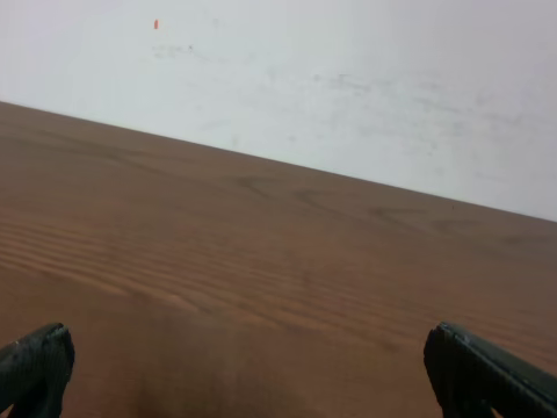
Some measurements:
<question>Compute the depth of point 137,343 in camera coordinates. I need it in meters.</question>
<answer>0.275 m</answer>
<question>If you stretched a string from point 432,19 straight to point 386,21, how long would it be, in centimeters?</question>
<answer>5.9 cm</answer>
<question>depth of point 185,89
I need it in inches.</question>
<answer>22.3 in</answer>
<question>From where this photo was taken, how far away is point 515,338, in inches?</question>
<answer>15.0 in</answer>
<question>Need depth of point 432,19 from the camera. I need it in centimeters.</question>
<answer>51.4 cm</answer>
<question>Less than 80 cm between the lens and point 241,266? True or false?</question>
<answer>True</answer>
